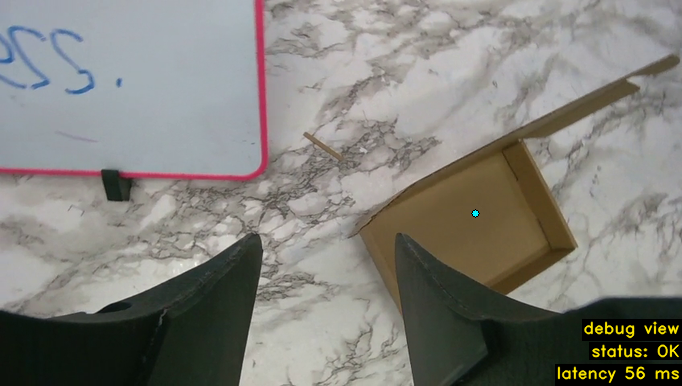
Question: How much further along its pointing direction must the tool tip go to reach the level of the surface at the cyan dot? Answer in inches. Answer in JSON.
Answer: {"value_in": 6.0}

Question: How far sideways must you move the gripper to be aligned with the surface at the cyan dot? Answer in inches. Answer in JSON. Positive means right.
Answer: {"right_in": 6.1}

